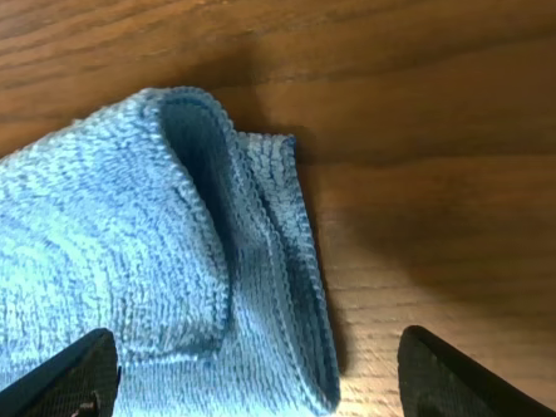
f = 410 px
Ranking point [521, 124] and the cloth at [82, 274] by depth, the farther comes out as the cloth at [82, 274].
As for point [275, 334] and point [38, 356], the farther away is point [38, 356].
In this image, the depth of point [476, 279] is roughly 11.1 centimeters.
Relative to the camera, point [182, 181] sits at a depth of 11.8 centimeters.
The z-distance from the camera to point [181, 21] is 13.2 centimeters.
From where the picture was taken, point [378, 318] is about 12.0 centimeters away.
